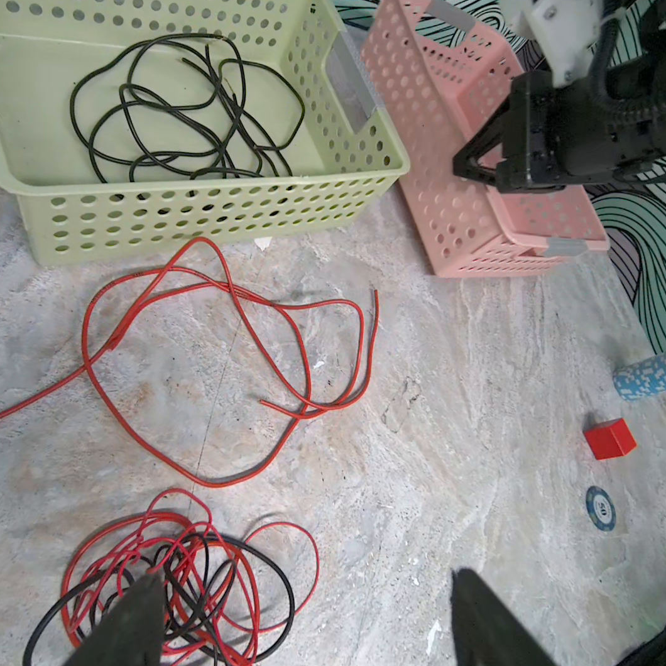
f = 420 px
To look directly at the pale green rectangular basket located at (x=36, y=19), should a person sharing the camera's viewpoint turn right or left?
Left.

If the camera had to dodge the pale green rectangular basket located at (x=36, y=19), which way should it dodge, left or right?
Right.

